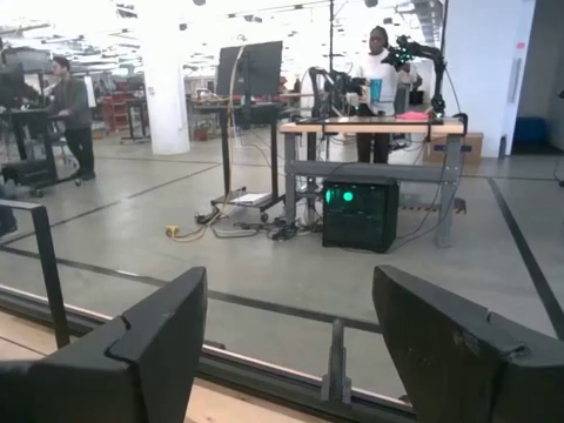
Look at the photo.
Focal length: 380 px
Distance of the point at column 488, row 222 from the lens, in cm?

325.7 cm, roughly.

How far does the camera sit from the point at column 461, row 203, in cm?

The depth is 364.5 cm.

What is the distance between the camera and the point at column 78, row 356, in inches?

Its depth is about 2.2 in.

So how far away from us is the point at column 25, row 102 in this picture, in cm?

The camera is 405.9 cm from the point at column 25, row 102.

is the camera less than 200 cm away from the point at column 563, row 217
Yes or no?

no

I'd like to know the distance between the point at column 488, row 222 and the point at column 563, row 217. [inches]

Around 25.8 in.

